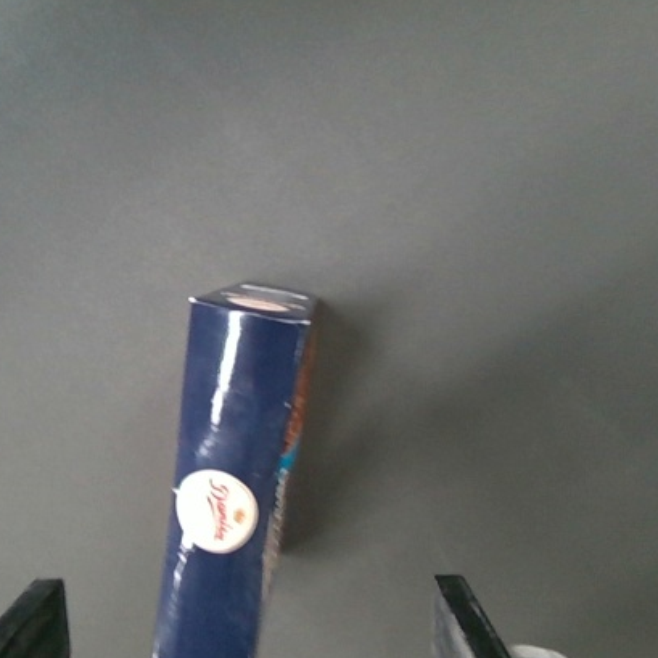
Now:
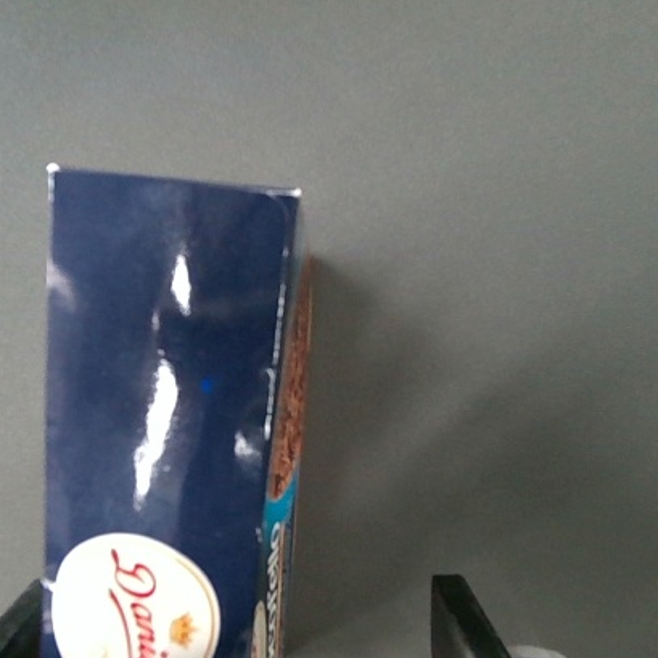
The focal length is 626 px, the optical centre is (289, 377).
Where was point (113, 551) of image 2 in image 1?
[220, 481]
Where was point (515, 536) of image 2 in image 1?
[447, 488]
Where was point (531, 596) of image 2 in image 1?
[455, 527]
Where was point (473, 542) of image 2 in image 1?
[419, 491]
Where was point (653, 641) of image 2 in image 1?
[531, 561]
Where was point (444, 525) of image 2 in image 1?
[401, 478]
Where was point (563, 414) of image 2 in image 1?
[484, 412]
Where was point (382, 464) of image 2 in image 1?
[363, 436]
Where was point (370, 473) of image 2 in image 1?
[355, 442]
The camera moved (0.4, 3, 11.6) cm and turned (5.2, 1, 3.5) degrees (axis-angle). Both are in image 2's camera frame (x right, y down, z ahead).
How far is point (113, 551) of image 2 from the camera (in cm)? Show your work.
In image 1: (220, 481)
Lens distortion: small
Without the rotation = (220, 481) rotated by (-5.2, -1, -3.5) degrees = (216, 545)
Shift in x = 216 - 113 = 103 px
Pixels from centre = 216 - 289 = -73 px
Depth = (focal length · move right - pixels from centre · move ahead) / shift = (626 · 0.4 - (-73) · 11.6) / 103 = (250.4 - (-846.8)) / 103 = 1097.2 / 103 = 10.7 cm
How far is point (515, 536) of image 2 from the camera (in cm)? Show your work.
In image 1: (447, 488)
Lens distortion: small
Without the rotation = (447, 488) rotated by (-5.2, -1, -3.5) degrees = (447, 537)
Shift in x = 447 - 515 = -68 px
Pixels from centre = 447 - 289 = 158 px
Depth = (focal length · move right - pixels from centre · move ahead) / shift = (626 · 0.4 - 158 · 11.6) / (-68) = (250.4 - 1832.8) / (-68) = -1582.4 / (-68) = 23.3 cm
